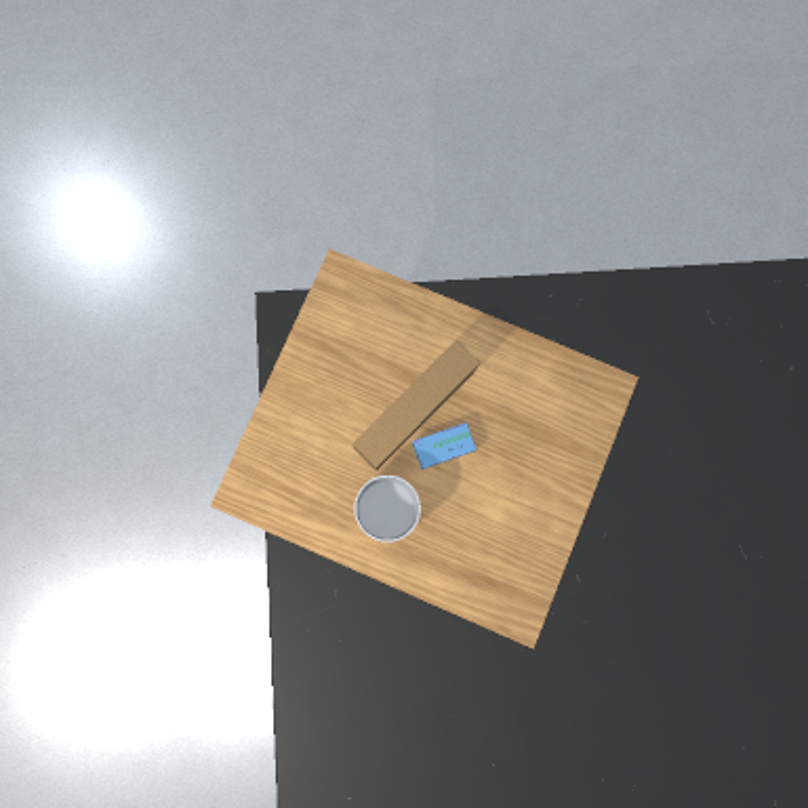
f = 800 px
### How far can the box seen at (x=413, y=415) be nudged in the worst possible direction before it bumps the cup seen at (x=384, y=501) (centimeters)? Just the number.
1

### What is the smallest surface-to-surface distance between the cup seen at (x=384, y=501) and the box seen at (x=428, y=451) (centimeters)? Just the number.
3

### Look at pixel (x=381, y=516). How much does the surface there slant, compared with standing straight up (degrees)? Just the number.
90

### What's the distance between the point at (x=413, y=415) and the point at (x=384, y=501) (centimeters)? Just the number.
12

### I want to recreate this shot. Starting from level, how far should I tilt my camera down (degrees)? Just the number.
81

